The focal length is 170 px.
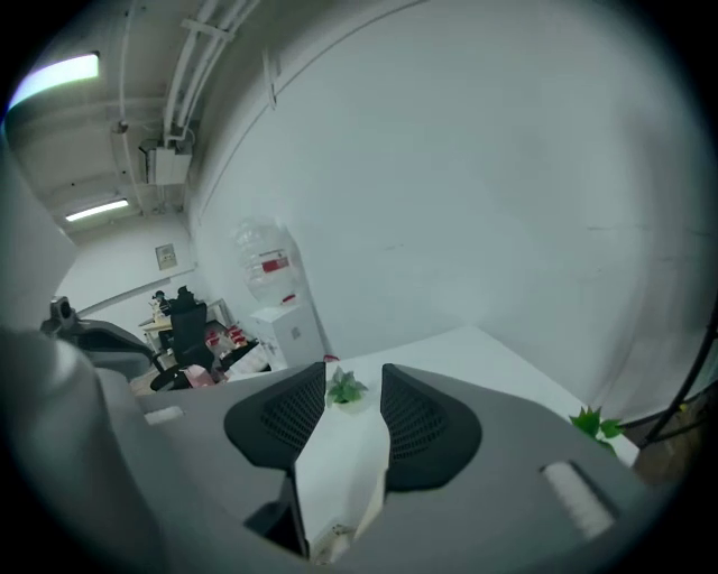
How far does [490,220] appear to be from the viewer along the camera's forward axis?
41.3cm

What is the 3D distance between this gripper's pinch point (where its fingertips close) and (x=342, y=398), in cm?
27.4

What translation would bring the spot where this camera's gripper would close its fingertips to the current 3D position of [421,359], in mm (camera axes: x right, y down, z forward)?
(192, 167, 339)

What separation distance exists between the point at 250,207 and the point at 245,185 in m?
0.203

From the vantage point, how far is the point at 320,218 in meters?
0.765

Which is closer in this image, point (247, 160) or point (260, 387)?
point (260, 387)

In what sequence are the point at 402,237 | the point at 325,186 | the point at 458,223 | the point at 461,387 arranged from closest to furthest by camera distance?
the point at 461,387 → the point at 458,223 → the point at 402,237 → the point at 325,186

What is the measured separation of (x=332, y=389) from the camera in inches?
12.70

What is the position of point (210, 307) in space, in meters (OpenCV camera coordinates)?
(-2.340, 0.401, 2.201)

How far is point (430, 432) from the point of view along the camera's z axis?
0.200 ft

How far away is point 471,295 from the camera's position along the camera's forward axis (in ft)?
1.664

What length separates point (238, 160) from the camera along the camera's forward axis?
1044 mm

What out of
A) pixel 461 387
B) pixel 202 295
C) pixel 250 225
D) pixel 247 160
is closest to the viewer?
pixel 461 387

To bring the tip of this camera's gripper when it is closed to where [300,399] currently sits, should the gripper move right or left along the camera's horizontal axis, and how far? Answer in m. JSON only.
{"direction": "left", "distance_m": 0.026}

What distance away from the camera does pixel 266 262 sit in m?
0.805

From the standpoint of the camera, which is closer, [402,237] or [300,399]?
[300,399]

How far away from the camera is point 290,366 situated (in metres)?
0.835

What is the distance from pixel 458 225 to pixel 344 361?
0.562 metres

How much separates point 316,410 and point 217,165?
2374 millimetres

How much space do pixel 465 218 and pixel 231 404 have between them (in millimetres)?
614

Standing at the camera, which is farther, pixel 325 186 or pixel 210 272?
pixel 210 272

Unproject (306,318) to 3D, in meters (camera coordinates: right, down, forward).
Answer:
(-0.291, 0.211, 0.954)

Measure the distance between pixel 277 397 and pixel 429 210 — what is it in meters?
0.596

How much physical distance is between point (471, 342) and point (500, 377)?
0.516 feet

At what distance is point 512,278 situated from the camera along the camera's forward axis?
420mm

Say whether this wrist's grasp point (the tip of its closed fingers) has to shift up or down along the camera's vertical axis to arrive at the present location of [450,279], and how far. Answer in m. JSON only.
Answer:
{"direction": "up", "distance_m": 0.063}

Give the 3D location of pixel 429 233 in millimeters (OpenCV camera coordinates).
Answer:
(242, -165, 532)
